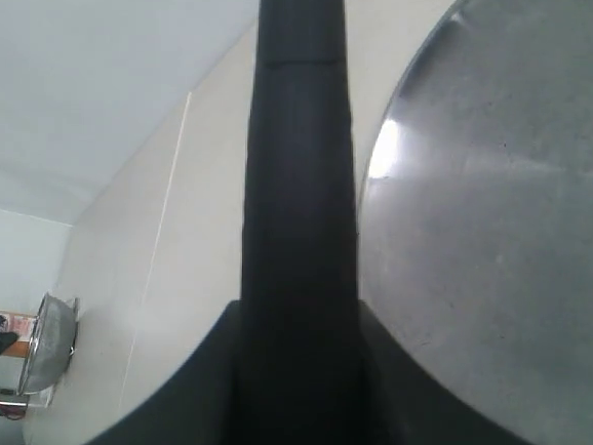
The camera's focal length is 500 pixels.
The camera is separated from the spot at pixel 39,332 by 1013 mm.
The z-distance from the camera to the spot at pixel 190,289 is 513 mm.
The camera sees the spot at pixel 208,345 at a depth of 92 mm.
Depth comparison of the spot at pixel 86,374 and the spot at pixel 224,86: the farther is the spot at pixel 86,374.
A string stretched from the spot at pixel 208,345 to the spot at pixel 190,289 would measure 433 mm.
